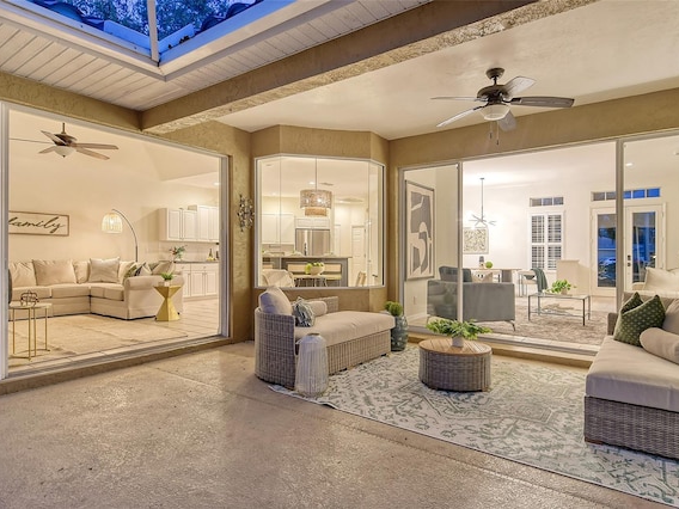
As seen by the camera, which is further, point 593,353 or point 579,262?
point 579,262

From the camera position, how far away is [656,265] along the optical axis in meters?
4.95

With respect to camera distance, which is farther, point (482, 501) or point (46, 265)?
point (46, 265)

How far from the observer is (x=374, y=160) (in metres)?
5.93

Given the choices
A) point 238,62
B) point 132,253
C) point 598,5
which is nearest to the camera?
point 598,5

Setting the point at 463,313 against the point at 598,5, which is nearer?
the point at 598,5

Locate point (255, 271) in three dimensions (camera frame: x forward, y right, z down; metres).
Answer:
(5.82, -1.20, 0.25)

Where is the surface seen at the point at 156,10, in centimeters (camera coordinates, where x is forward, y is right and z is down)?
(326, -146, -195)

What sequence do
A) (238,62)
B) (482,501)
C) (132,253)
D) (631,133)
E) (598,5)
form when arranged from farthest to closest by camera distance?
(132,253) → (631,133) → (238,62) → (598,5) → (482,501)

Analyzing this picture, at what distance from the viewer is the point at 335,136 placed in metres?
5.75

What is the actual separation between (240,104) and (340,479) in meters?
3.16

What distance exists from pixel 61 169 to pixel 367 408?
27.6ft

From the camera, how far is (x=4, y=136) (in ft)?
12.0

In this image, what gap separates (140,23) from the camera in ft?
10.9

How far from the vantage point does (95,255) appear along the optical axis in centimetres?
895

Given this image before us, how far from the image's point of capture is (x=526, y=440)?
2.70 m

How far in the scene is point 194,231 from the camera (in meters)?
10.5

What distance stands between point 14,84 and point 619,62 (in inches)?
212

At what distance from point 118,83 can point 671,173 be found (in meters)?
6.56

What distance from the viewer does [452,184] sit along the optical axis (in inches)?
233

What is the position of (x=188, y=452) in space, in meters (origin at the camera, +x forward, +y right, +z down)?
(2.54, -0.94, 1.23)

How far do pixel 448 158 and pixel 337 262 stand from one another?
2.32 meters

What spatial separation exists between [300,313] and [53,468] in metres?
2.22
